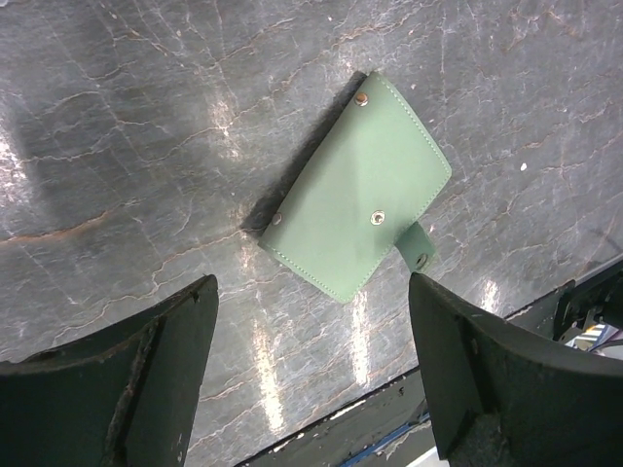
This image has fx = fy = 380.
How far in the gripper's pointing direction does the pale-green card holder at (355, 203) lie beyond the fingertips?
=> 6.2 cm
how far sideways is the pale-green card holder from the tool tip
=> right by 2.3 cm
